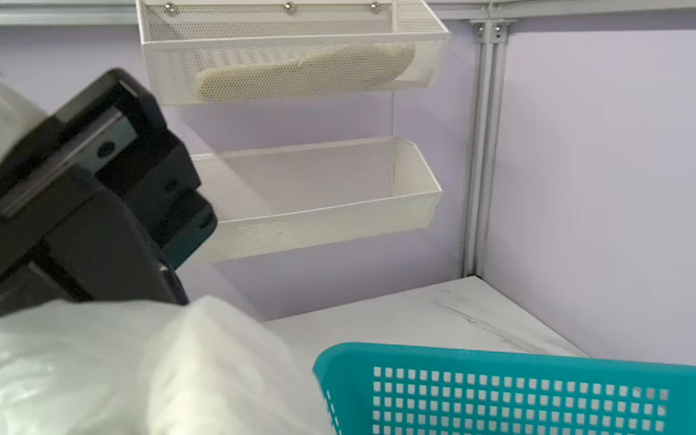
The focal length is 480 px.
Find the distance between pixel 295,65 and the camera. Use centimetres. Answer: 52
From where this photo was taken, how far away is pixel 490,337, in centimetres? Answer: 65
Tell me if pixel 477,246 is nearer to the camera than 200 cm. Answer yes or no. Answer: yes
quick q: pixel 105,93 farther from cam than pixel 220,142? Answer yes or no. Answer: no
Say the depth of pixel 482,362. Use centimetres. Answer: 42
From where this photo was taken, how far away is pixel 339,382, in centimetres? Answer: 43
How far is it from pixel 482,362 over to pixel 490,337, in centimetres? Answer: 24
